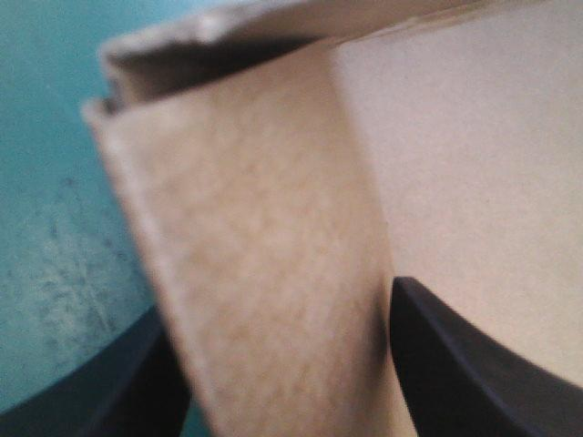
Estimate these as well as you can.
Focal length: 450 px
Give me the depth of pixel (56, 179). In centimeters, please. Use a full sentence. In this image, the depth of pixel (56, 179) is roughly 18.3cm.
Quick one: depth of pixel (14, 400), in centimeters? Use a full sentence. Pixel (14, 400) has a depth from the camera of 19.8cm.
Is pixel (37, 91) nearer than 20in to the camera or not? yep
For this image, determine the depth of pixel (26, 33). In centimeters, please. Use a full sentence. Pixel (26, 33) appears at a camera distance of 17.4cm.
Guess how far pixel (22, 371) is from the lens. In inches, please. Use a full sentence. Pixel (22, 371) has a depth from the camera of 7.7in.
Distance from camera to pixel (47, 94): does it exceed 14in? nope
